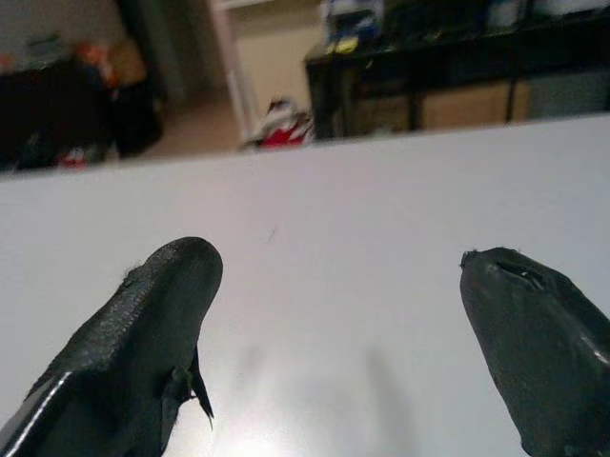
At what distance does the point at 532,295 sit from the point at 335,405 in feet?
0.571

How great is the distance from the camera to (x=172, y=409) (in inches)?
2.85

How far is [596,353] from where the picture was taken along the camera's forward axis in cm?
6.1

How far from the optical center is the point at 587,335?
6.3 cm

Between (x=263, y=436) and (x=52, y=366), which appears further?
(x=263, y=436)

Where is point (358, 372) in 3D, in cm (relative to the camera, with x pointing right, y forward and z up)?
(3.1, 23.8, -8.9)

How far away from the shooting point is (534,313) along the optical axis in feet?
0.237

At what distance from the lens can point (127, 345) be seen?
0.199 feet

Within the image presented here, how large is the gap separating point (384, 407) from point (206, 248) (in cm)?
16.8

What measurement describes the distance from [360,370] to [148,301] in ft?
0.643

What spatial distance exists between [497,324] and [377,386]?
16.1cm

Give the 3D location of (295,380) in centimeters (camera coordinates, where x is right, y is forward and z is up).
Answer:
(-0.8, 23.9, -9.4)

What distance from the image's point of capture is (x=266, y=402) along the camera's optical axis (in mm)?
228

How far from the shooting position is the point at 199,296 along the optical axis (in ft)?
0.287

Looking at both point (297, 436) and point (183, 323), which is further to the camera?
point (297, 436)

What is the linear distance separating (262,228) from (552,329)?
0.354 metres

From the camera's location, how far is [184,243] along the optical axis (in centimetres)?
9.0

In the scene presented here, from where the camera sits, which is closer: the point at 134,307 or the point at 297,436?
the point at 134,307

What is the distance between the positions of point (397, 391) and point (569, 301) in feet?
0.569

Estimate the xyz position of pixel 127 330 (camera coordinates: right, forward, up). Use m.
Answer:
(-0.029, 0.062, -0.017)

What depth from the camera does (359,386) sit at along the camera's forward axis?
0.754 ft
